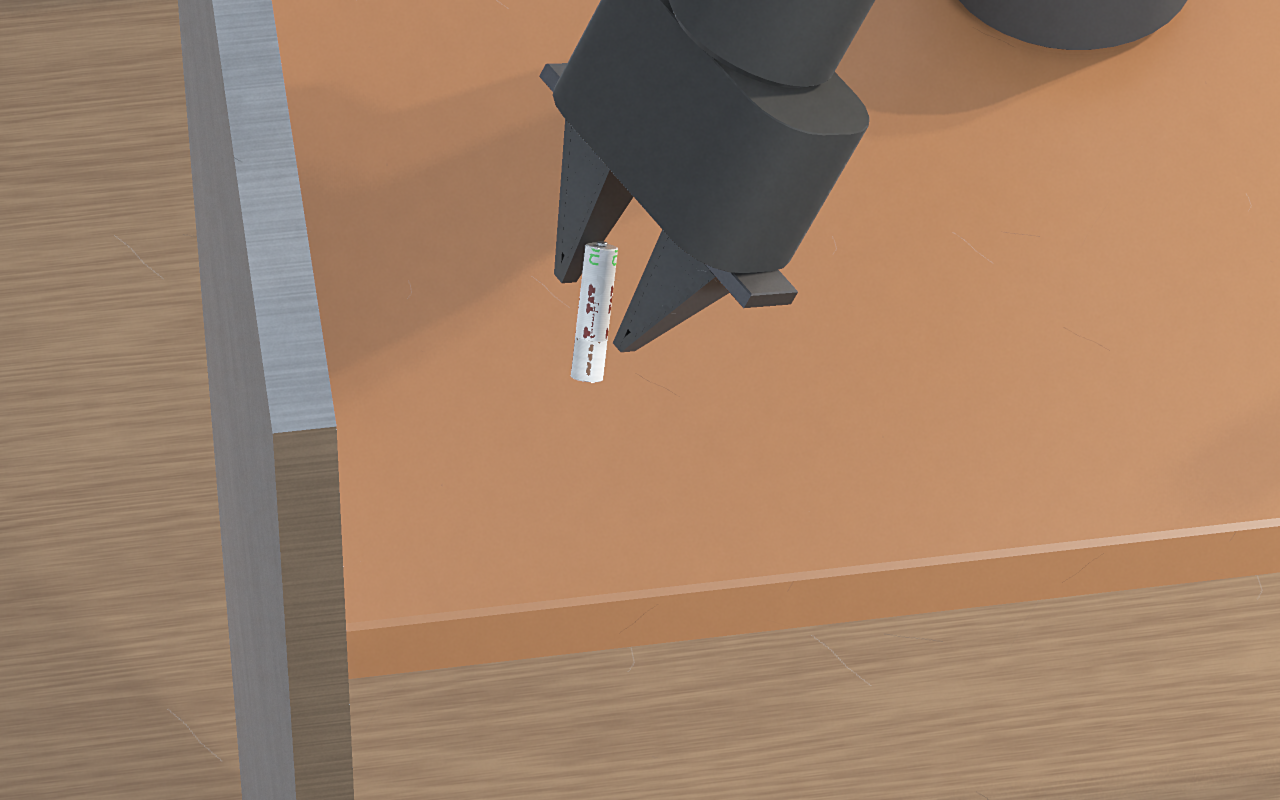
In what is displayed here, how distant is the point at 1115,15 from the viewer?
160.8 cm

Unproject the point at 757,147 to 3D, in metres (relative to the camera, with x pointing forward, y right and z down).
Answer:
(1.304, 0.036, -0.076)

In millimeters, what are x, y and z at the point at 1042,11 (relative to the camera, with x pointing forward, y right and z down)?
(1608, 150, -145)

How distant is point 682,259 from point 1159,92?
0.328 meters

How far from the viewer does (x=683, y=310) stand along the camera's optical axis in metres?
1.359

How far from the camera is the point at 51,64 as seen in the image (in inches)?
109.50

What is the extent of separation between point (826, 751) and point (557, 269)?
42.30 inches

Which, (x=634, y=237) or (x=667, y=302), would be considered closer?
(x=667, y=302)

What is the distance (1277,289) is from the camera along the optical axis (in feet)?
5.075

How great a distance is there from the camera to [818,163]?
1.314 m

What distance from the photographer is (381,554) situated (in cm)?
145.8

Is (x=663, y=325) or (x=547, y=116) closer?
(x=663, y=325)

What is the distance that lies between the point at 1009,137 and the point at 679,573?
0.795ft

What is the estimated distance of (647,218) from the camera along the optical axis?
156.3 centimetres

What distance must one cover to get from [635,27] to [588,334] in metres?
0.109

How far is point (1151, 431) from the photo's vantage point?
59.11 inches

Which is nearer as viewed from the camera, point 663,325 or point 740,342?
point 663,325

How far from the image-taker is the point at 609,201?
4.525 ft

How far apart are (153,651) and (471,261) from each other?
969 mm

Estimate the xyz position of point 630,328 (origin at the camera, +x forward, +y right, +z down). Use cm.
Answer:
(137.2, -0.3, -2.3)

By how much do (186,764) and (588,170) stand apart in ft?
3.629
